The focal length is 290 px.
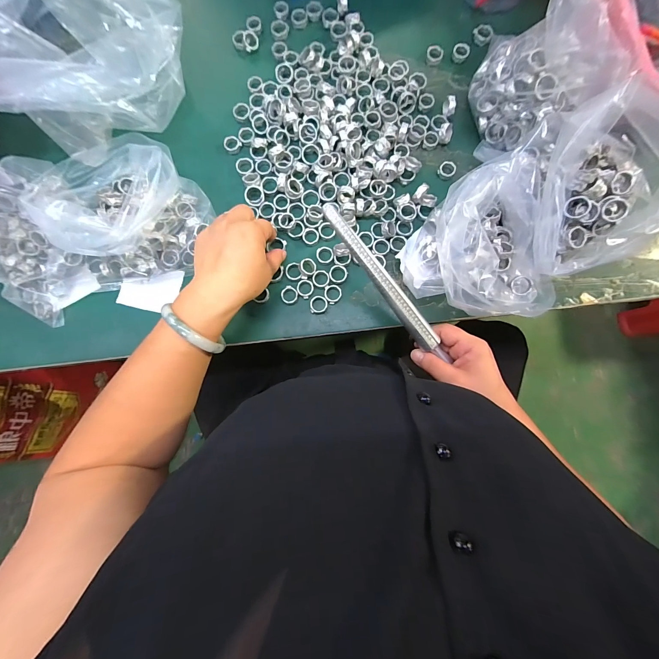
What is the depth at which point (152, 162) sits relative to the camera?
0.30 m

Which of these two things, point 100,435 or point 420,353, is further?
point 420,353

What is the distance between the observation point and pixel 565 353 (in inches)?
41.48

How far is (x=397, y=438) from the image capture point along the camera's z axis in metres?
0.19

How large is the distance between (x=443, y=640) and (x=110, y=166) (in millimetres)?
499

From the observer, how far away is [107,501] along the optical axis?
0.20 metres

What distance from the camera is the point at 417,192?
0.34 m

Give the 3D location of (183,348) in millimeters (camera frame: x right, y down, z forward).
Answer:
(-133, 17, 263)

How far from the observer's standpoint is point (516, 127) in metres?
0.34

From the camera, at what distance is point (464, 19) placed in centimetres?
39.3

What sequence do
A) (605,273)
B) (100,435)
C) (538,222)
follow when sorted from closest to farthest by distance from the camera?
(100,435) < (538,222) < (605,273)

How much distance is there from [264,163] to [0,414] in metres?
0.90

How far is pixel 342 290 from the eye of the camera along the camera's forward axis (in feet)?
1.15

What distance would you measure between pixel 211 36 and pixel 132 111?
0.578 feet

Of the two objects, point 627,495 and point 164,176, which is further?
point 627,495

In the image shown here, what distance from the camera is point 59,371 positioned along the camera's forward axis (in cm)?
82.6

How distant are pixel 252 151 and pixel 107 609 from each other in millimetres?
424

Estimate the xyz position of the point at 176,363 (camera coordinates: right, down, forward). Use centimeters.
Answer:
(-13.8, 3.1, 25.9)

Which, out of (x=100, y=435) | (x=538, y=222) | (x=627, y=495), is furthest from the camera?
(x=627, y=495)

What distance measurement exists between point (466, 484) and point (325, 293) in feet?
0.78

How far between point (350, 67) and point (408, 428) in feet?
1.46

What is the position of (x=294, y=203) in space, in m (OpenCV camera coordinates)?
(-0.043, -0.156, 0.358)

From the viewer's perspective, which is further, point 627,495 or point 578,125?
point 627,495
